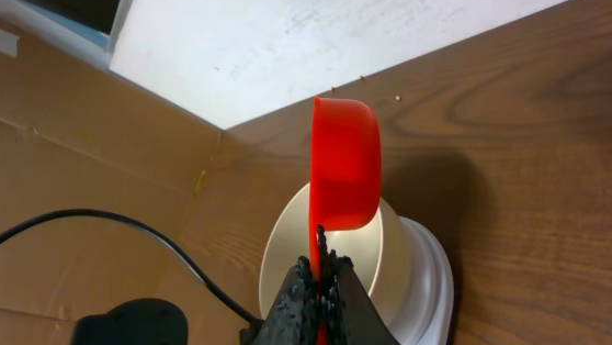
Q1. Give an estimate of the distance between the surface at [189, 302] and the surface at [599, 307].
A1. Roughly 71.2 cm.

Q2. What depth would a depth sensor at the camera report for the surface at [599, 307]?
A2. Roughly 23.3 cm.

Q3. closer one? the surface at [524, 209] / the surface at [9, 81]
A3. The surface at [524, 209].

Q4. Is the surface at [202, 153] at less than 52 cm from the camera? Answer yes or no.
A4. No.

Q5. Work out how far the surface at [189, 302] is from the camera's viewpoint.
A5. Roughly 76.1 cm.

